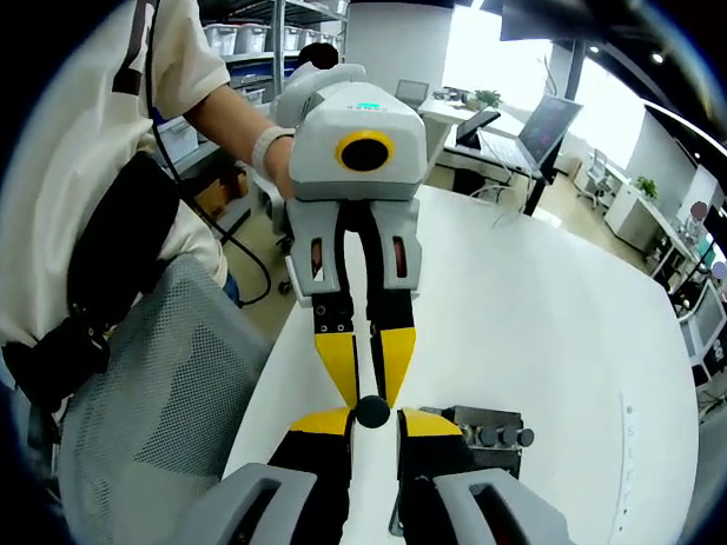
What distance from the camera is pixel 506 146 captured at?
62.5cm

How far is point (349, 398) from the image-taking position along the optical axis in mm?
123

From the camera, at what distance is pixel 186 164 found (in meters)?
0.95

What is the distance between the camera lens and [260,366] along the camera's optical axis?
0.938ft

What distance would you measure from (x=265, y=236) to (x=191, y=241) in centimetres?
145.7

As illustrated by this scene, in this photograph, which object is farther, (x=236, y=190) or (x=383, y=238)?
(x=236, y=190)

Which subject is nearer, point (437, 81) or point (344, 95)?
point (344, 95)

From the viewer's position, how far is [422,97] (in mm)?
2868

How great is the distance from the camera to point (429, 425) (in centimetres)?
8.3

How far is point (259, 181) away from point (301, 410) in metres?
1.00

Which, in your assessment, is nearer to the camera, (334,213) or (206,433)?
(334,213)

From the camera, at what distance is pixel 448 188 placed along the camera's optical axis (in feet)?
7.44

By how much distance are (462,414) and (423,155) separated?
0.22 metres

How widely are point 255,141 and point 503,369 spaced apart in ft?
1.30

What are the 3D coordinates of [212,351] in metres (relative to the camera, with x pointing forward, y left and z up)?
(0.230, 0.168, -0.084)

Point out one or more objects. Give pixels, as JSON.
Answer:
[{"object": "bright window", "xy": [489, 44]}]

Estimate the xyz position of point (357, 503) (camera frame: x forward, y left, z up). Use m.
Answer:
(0.166, 0.008, -0.225)

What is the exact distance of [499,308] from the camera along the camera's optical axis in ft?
1.11
